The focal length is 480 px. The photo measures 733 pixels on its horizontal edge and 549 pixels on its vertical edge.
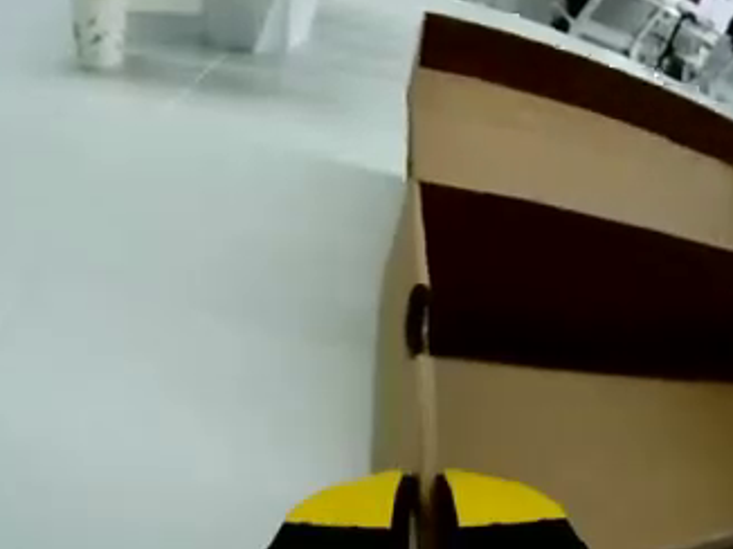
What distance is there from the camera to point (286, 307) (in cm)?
26.0

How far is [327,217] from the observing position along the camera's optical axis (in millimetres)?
316

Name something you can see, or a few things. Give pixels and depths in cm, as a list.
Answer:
- shoe box [637,376]: 24.1 cm

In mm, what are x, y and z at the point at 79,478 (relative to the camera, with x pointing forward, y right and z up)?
(171, -132, -90)

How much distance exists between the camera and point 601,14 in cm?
209.0

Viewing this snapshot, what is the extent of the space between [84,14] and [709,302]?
58.5 cm

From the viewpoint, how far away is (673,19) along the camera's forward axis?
2.844 metres

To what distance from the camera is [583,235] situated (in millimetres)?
204

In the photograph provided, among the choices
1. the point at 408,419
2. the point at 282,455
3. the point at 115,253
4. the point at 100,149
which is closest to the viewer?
the point at 408,419

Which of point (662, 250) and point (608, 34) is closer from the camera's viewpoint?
point (662, 250)

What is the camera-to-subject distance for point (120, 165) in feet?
1.046

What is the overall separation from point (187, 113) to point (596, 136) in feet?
1.083

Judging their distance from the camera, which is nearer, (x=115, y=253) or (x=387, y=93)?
(x=115, y=253)

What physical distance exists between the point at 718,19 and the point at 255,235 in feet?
13.855

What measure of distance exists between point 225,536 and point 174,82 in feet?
1.340

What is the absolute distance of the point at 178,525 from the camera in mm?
169

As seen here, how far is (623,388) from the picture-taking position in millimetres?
235

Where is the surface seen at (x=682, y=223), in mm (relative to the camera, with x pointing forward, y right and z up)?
(234, 184, 29)
